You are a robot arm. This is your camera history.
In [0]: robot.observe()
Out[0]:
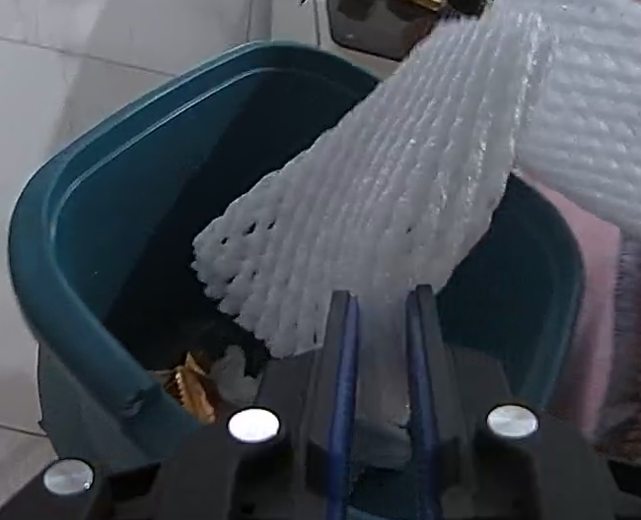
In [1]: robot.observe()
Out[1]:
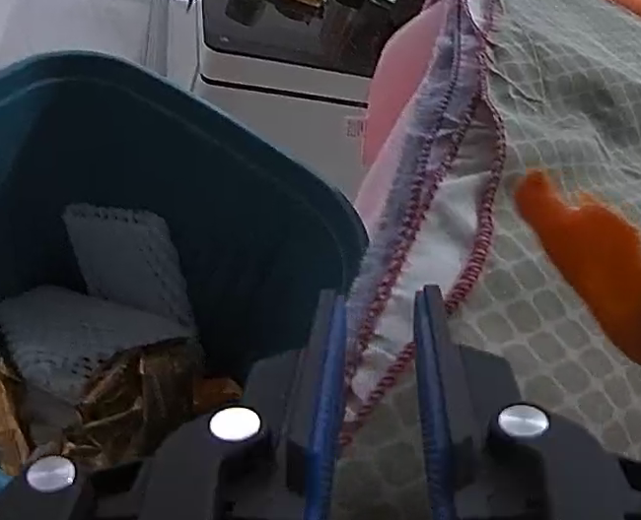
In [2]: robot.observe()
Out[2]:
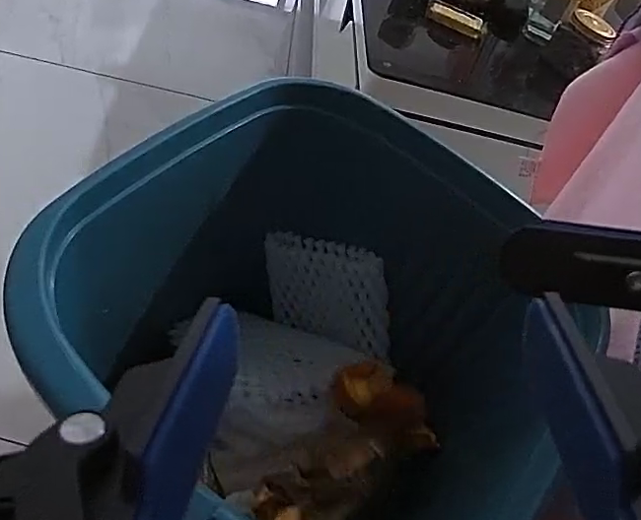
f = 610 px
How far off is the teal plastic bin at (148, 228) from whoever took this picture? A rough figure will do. 0.26 m
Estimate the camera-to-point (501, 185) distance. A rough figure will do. 0.27 m
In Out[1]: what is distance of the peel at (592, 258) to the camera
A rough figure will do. 0.14 m
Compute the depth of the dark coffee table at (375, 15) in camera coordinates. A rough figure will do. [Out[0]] 0.88 m
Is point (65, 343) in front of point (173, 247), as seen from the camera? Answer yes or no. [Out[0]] yes
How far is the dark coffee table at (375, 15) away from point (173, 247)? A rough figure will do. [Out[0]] 0.69 m
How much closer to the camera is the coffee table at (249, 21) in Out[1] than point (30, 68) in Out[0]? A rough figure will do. 0.26 m
